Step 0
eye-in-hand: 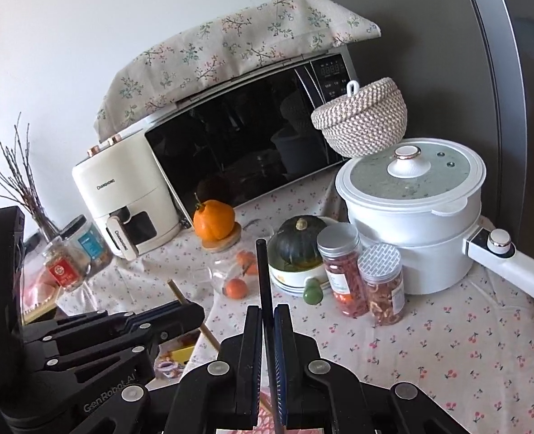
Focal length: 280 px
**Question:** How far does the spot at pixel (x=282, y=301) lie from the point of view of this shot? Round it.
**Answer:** Depth: 49 cm.

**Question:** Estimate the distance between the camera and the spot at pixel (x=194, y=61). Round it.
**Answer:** I'd estimate 45 cm.

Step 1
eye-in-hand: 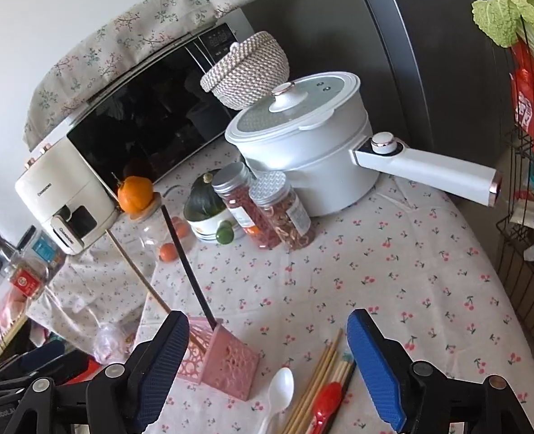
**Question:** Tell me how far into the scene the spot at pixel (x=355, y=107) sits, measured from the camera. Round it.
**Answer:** It's roughly 37 cm from the lens.

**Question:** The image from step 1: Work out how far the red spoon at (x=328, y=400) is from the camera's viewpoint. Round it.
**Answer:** I'd estimate 24 cm.

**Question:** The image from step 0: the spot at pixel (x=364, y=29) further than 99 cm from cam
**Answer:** No

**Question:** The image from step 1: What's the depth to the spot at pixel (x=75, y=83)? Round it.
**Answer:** 43 cm or so.

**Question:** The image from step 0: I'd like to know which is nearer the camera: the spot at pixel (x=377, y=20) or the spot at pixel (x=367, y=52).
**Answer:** The closer one is the spot at pixel (x=377, y=20).

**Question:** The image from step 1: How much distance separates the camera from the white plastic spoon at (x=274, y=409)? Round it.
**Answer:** I'd say 26 cm.

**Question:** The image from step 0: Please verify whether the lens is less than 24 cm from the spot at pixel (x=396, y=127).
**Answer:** No

